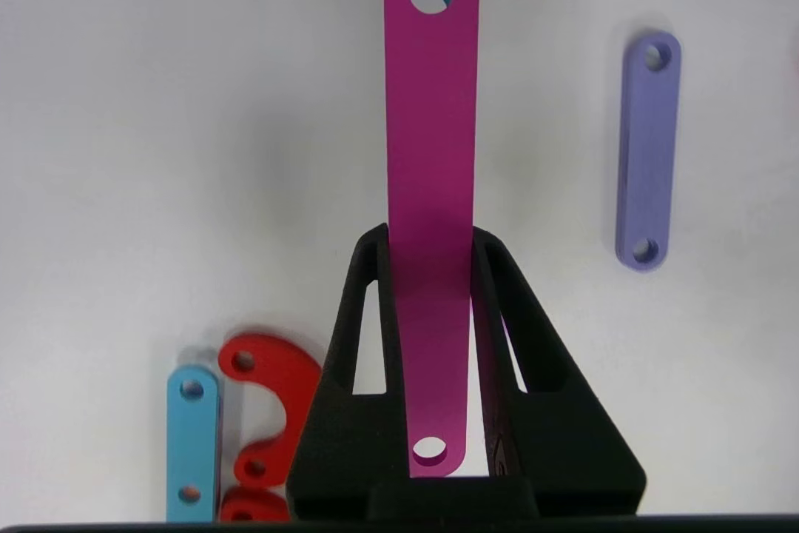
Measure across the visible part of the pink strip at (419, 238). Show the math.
Real size ≈ 2.0 cm
Endpoints: (389, 238), (472, 238)
Size in the image = 472 - 389 = 83 px
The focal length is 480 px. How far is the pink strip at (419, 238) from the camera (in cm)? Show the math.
Depth = focal length · real size / size in the image = 480 · 2.0 / 83 = 11.6 cm
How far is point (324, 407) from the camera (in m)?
0.08
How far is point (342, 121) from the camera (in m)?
0.18
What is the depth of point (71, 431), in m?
0.21
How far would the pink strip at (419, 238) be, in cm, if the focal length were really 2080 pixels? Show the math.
Depth = focal length · real size / size in the image = 2080 · 2.0 / 83 = 50.1 cm
